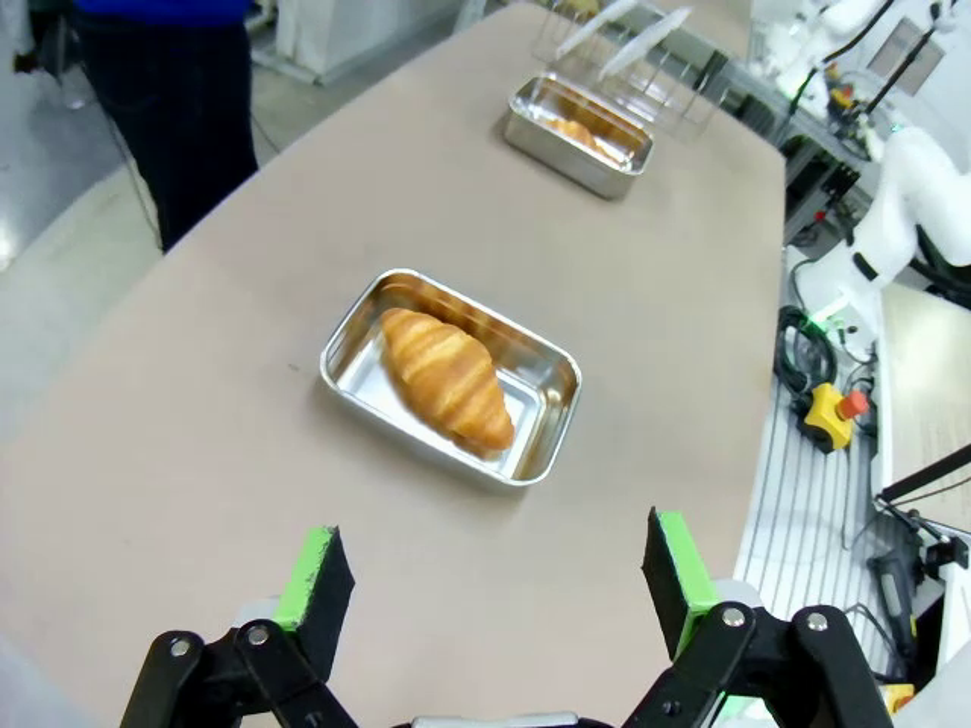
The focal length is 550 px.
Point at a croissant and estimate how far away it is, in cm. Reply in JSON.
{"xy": [443, 370], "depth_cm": 41.7}
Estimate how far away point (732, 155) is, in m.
0.823
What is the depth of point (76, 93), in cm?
155.9
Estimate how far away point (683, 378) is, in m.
0.545
